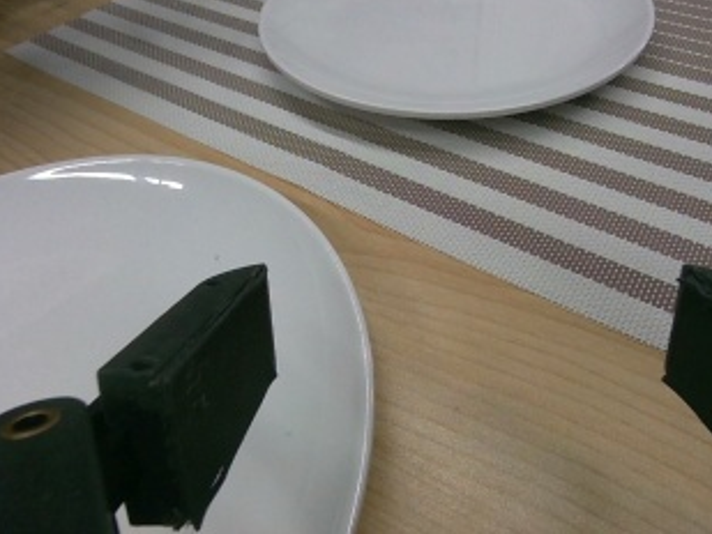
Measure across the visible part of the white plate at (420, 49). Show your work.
Real size ≈ 17.4 cm
Opposite edges: (266, 49), (641, 49)
Size in the image = 641 - 266 = 375 px
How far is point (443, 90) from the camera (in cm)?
23.1
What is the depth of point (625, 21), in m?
0.247
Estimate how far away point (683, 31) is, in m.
0.266
